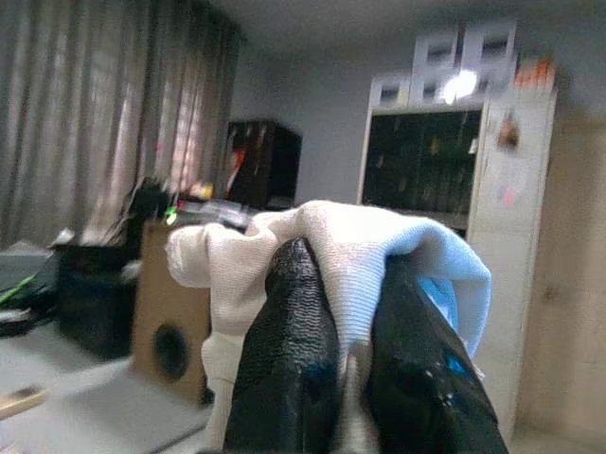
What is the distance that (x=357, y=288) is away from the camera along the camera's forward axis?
68 mm

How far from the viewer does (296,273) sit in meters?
0.071

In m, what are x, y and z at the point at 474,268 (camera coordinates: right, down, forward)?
(0.043, 0.010, 0.100)

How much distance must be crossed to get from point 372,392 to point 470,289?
5.5 centimetres

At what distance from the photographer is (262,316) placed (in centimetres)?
6.5

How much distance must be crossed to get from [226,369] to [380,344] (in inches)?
2.72

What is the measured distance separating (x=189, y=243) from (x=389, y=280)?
0.076 metres

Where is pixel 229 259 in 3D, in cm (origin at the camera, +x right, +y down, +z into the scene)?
(-2.2, 0.9, 11.0)

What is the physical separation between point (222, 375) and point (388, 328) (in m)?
0.072

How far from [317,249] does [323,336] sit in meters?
0.022

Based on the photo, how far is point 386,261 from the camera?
0.263 ft

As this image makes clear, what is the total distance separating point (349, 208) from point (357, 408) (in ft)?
0.154

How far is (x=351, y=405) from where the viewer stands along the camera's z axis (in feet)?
0.204

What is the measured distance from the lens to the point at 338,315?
0.065 metres

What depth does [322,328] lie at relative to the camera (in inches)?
2.43

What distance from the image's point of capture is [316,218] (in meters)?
0.089

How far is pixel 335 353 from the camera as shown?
2.38 inches

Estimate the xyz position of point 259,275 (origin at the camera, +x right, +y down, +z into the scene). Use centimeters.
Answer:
(-1.3, 1.3, 10.6)
